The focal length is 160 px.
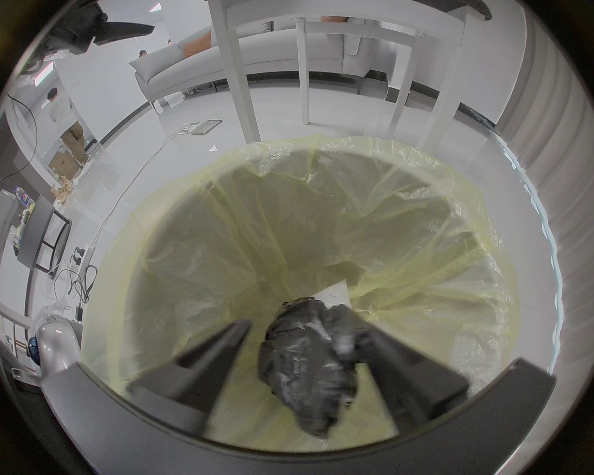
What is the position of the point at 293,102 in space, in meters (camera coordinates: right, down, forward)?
(-0.024, -0.734, 0.711)

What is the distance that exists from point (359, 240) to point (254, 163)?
0.409ft

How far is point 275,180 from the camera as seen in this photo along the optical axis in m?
0.12

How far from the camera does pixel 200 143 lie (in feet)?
1.90

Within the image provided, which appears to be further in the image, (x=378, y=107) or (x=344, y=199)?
(x=378, y=107)

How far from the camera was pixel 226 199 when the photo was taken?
0.359ft

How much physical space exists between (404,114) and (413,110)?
0.16m

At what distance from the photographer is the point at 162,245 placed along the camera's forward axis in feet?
0.27

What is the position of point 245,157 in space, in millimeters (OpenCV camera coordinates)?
(-38, -59, 108)

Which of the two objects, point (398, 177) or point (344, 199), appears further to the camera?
point (344, 199)

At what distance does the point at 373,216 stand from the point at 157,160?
944 mm

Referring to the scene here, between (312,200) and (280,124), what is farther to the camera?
(280,124)

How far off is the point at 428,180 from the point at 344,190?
65 mm

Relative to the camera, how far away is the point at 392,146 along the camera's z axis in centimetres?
10.0

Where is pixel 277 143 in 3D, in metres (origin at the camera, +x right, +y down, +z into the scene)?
(-0.016, -0.072, 0.112)

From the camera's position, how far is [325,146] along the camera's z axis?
0.11 m

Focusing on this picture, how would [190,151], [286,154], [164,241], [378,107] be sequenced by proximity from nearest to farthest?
[164,241] < [286,154] < [190,151] < [378,107]

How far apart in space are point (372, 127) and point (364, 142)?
646 millimetres

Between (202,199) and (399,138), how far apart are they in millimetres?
721

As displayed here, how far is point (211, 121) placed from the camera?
0.68 meters

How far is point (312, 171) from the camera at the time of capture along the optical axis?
0.379ft

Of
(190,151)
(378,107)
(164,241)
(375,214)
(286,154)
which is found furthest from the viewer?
(378,107)

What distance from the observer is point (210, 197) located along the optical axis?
10.2 cm
